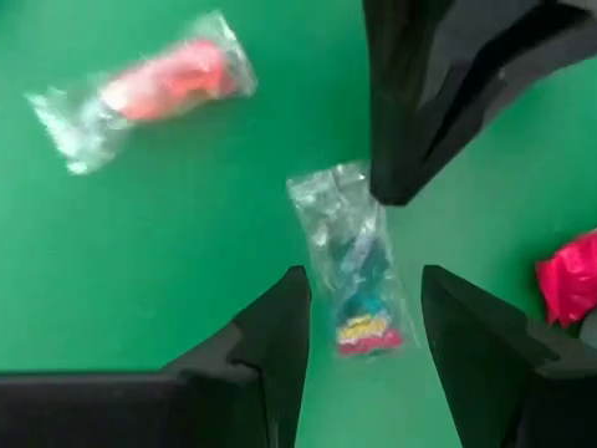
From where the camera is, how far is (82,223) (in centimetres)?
15.7

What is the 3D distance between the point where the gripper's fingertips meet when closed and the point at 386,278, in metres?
0.051

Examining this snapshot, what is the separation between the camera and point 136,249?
15.8 centimetres

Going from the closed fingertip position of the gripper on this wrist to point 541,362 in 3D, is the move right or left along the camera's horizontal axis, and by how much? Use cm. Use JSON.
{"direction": "right", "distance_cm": 1.8}

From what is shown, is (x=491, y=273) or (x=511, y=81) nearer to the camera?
(x=511, y=81)

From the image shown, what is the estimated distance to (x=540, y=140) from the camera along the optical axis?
0.559ft

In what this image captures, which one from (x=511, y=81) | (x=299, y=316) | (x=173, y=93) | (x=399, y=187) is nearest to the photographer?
(x=299, y=316)

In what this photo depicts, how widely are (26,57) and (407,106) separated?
0.148m

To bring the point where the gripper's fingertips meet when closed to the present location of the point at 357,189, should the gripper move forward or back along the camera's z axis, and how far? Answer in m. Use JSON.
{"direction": "forward", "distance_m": 0.053}

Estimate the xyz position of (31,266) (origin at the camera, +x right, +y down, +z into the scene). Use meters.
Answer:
(-0.099, 0.016, 0.155)

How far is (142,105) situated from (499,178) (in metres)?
0.146

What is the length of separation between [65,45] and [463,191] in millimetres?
170

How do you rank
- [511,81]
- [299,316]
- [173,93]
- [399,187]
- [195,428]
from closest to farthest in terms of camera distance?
[195,428], [299,316], [511,81], [399,187], [173,93]

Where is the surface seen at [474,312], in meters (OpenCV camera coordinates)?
(0.033, 0.017, 0.073)

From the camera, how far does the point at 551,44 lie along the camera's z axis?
0.094 metres

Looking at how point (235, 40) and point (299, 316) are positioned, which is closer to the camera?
point (299, 316)

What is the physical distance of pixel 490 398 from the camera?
67 mm

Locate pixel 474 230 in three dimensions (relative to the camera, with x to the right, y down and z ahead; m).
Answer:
(0.075, 0.003, 0.165)

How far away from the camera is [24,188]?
0.515ft

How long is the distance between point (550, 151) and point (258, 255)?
5.33 inches

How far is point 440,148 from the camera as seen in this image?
118 mm

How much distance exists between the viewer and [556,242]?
0.167 metres

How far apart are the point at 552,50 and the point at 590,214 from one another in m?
0.106

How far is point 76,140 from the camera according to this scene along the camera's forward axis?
150 millimetres

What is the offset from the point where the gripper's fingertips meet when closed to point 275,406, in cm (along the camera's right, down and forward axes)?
(-2.1, 1.1, -4.2)

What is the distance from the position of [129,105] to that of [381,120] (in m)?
0.089

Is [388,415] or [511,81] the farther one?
[388,415]
